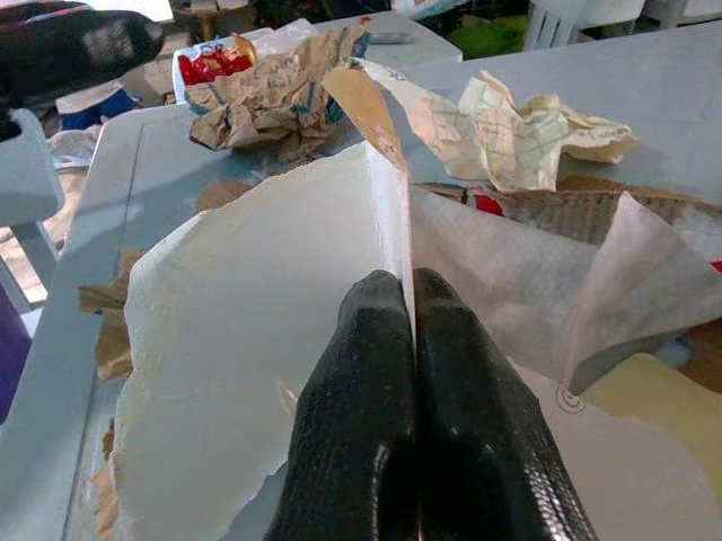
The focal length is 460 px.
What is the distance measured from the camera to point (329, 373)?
0.063 meters

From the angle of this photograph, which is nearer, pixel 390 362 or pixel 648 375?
pixel 390 362

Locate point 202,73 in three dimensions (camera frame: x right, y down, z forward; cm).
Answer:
(-36.4, -43.8, 104.9)

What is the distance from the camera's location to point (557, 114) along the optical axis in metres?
0.258

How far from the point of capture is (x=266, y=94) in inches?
12.10

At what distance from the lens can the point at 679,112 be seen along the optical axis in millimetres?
304

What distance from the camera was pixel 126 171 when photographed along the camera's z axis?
0.287 m

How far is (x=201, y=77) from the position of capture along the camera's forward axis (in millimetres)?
1054

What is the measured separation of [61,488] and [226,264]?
81 millimetres

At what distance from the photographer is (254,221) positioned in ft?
0.424

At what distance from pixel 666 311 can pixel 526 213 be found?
2.40 inches

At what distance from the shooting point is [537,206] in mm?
183

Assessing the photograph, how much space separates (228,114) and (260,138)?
2.8 centimetres

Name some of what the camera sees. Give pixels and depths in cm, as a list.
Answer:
- white paper sheet (261, 339): 11.7 cm

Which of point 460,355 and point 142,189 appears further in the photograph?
point 142,189

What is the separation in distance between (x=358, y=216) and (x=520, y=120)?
0.577 feet

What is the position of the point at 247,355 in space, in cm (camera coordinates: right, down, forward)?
(-2.9, 2.3, 11.6)
